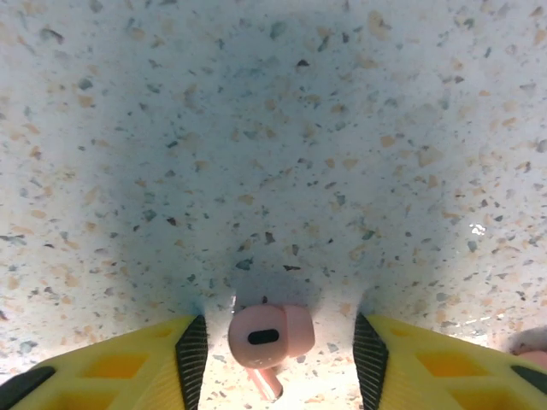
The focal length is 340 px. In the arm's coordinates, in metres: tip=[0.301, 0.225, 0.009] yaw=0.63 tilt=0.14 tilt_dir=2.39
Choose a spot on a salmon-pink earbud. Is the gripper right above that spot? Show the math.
Salmon-pink earbud: at (267, 329)
Going straight down, the gripper lands at: (279, 332)
Offset right in the image ≈ -0.003 m
Offset up in the image ≈ 0.008 m
Image right, in the arm's axes = (cos(yaw), sin(yaw)) = (cos(0.63), sin(0.63)) = (0.808, 0.589)
Image up, in the arm's axes = (-sin(yaw), cos(yaw)) = (-0.589, 0.808)
Move = offset right × image right + offset up × image up = -0.003 × (0.808, 0.589) + 0.008 × (-0.589, 0.808) = (-0.007, 0.005) m
Target = tip + move = (0.301, 0.225) + (-0.007, 0.005) = (0.294, 0.230) m
Length of the move = √((-0.007)² + 0.005²) = 0.009 m
Lined up (within 0.02 m)? 0.009 < 0.02, so yes
